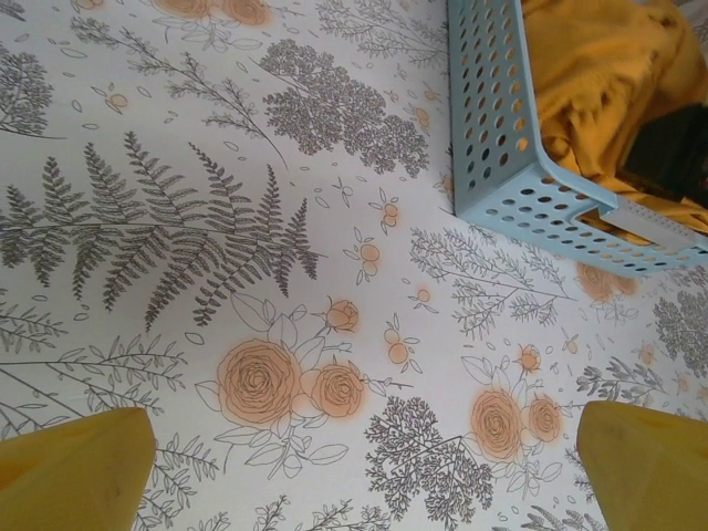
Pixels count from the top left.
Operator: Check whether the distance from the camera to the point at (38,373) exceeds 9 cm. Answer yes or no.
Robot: yes
